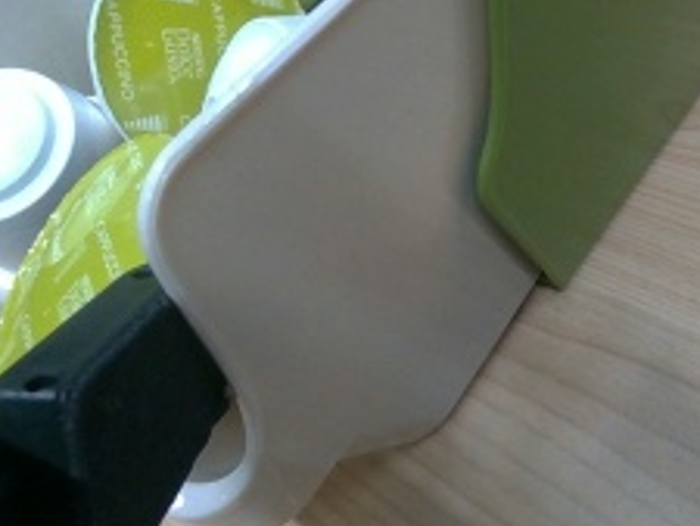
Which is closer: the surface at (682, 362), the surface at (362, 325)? the surface at (362, 325)
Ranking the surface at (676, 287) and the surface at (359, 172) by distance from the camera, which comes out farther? the surface at (676, 287)
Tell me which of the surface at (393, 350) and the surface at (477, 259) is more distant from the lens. the surface at (477, 259)
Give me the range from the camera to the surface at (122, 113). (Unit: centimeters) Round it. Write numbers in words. fifteen centimetres
